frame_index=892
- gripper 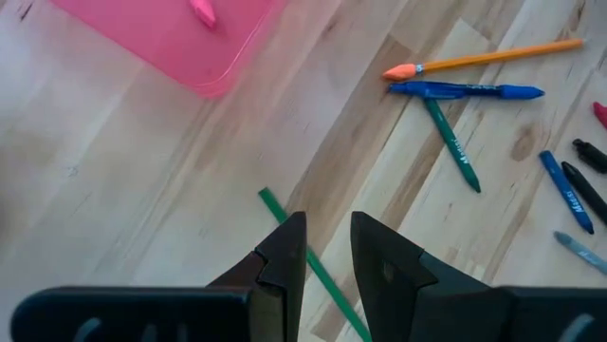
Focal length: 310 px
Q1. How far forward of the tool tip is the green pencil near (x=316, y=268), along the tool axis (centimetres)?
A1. roughly 9.6cm

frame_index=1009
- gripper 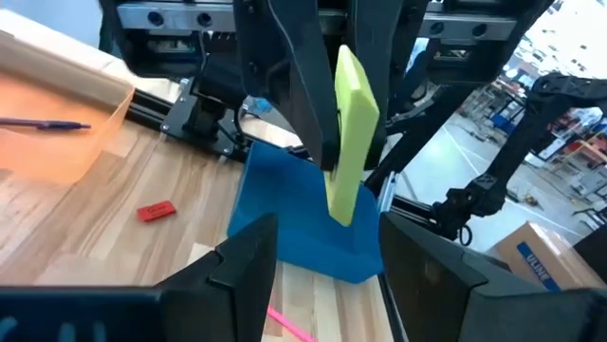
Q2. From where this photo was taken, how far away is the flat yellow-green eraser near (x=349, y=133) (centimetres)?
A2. roughly 8.9cm

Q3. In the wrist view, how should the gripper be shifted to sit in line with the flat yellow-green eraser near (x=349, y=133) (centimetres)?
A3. right 0.3cm, then up 3.6cm

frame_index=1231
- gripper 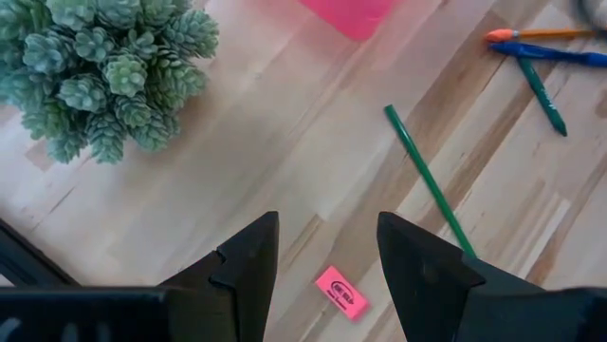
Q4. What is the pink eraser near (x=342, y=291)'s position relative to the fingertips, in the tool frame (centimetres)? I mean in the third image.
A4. right 2.2cm, then down 13.3cm, then forward 12.0cm

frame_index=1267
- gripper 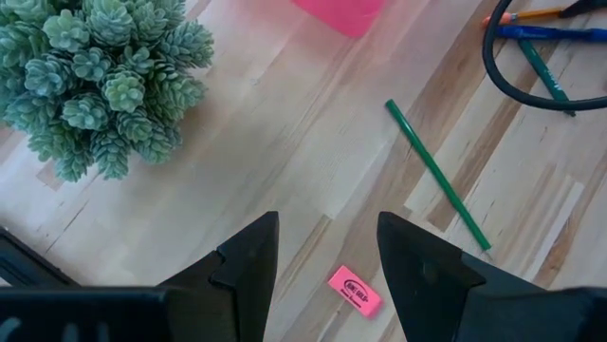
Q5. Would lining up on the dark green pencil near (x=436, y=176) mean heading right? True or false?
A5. true

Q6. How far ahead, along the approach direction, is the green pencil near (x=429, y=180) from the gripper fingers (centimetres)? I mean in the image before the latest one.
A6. roughly 17.1cm

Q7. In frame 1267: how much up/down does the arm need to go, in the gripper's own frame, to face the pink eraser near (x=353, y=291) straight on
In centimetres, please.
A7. down 13.1cm

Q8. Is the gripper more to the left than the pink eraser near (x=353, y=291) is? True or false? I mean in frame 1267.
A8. true

